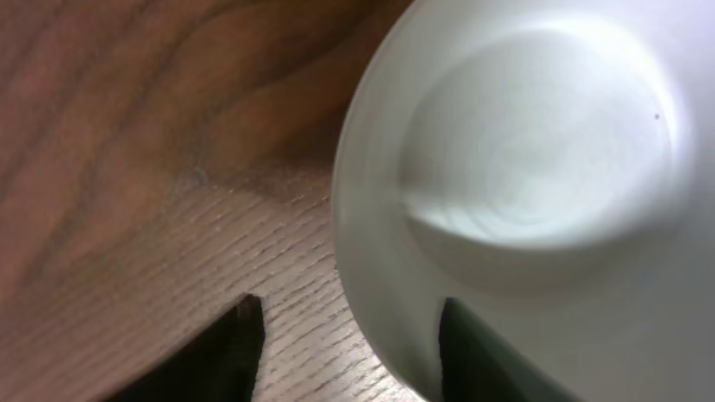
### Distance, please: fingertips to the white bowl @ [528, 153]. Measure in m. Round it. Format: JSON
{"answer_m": 0.07}

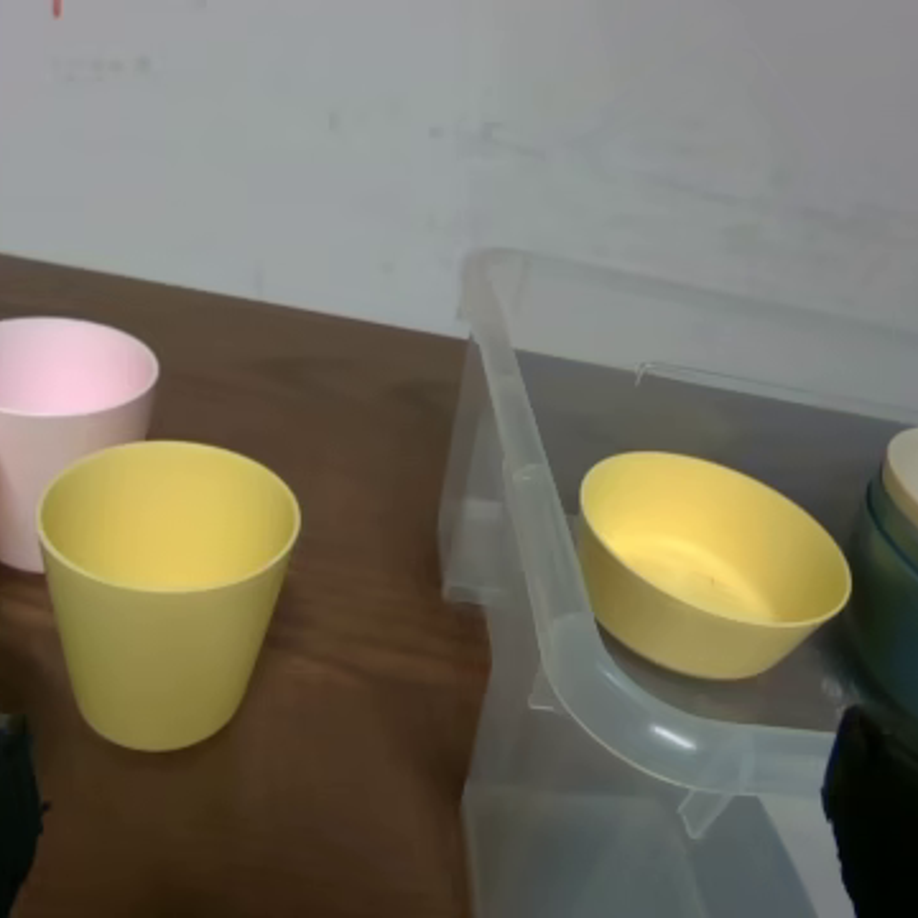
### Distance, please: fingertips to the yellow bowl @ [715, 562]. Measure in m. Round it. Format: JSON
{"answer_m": 0.35}

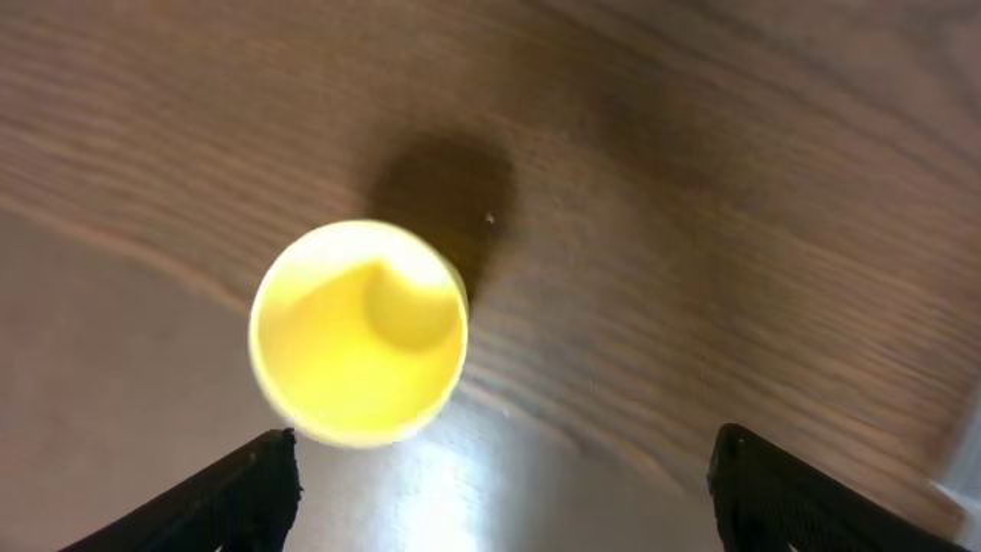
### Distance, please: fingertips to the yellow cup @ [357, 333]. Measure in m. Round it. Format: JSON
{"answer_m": 0.17}

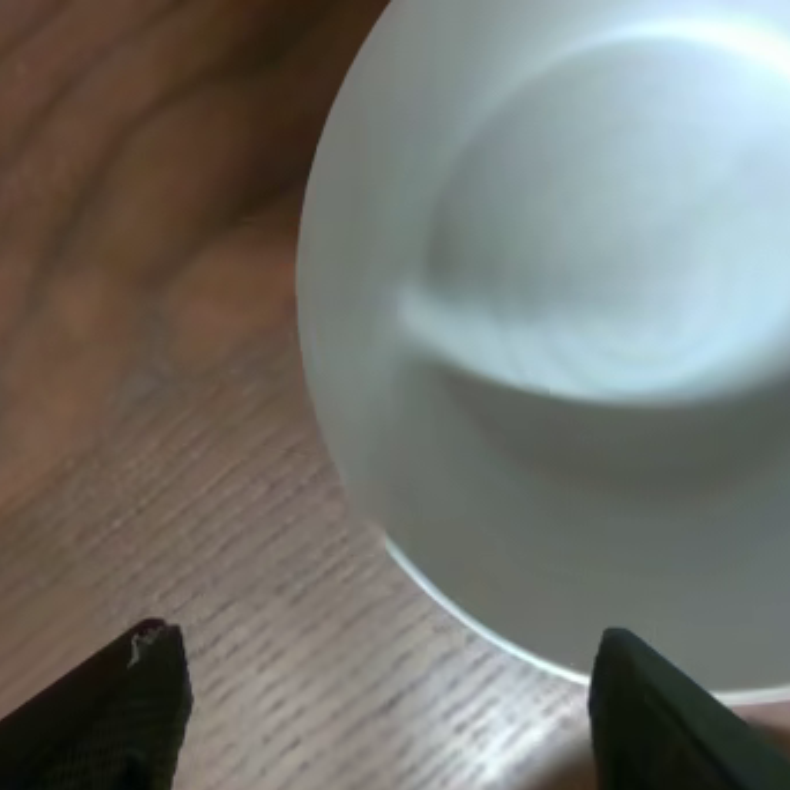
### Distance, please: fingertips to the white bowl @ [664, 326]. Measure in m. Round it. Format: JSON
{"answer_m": 0.09}

